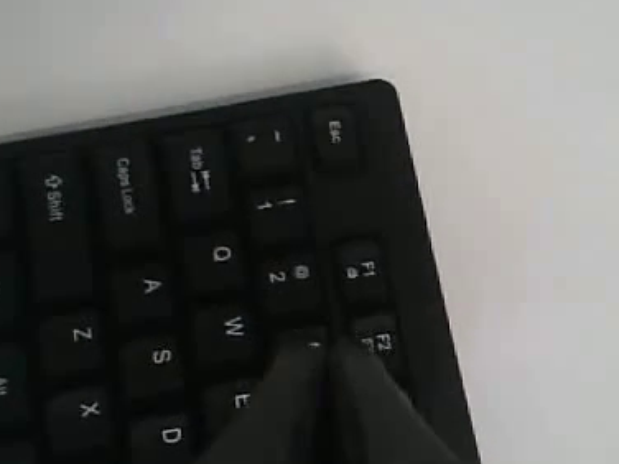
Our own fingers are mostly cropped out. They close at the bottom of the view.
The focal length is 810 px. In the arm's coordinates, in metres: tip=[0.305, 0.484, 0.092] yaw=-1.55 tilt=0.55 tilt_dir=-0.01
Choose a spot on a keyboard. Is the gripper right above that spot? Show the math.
Keyboard: pixel (106, 282)
Where the gripper would land: (305, 413)
Gap right in the image ≈ -0.052 m
Gap up in the image ≈ 0.032 m
Image right, in the arm's axes = (cos(yaw), sin(yaw)) = (cos(-1.55), sin(-1.55)) = (0.021, -1.000)
Image up, in the arm's axes = (-sin(yaw), cos(yaw)) = (1.000, 0.021)
Move = gap right × image right + gap up × image up = -0.052 × (0.021, -1.000) + 0.032 × (1.000, 0.021) = (0.031, 0.053) m
Target = tip + move = (0.305, 0.484) + (0.031, 0.053) = (0.336, 0.537) m
Distance to move = √(0.031² + 0.053²) = 0.061 m
Lined up (within 0.02 m)? 0.061 ≥ 0.02, so no
